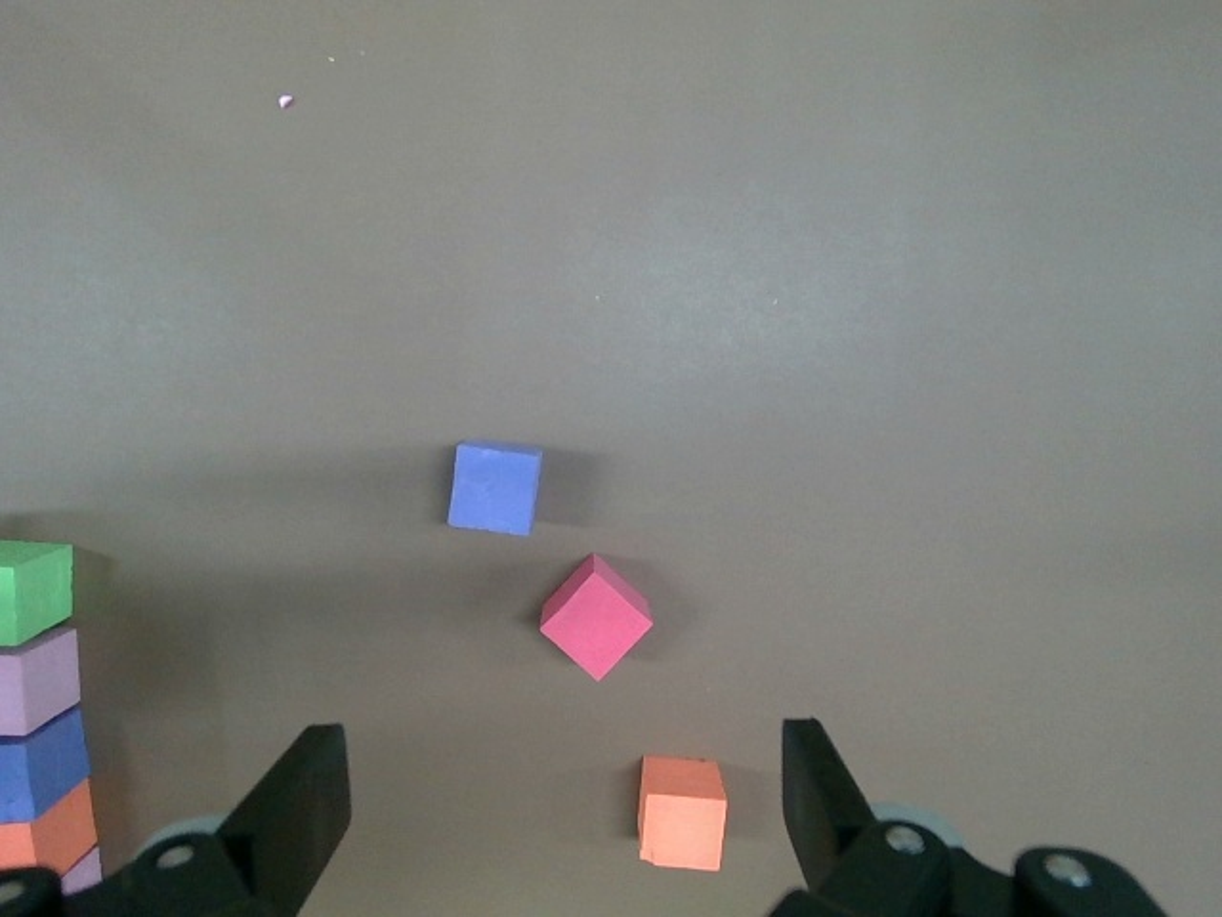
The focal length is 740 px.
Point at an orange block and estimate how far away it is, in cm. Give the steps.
Pixel: (680, 816)
Edges: (638, 809), (724, 816)
Size in pixels = sqrt((724 - 638)**2 + (816 - 809)**2) = 86 px
Actual size ~ 6.5 cm
Depth = focal length * actual size / size in pixels = 740 * 6.5 / 86 = 55.9 cm
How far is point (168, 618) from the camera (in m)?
0.590
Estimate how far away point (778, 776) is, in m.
0.617
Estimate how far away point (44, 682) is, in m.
0.556
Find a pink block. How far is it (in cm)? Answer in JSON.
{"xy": [596, 616], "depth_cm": 53.4}
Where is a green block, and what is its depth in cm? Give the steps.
Pixel: (35, 572)
Edges: (36, 543), (36, 635)
Size in pixels = 635 - 543 = 92 px
Actual size ~ 6.9 cm
Depth = focal length * actual size / size in pixels = 740 * 6.9 / 92 = 55.5 cm
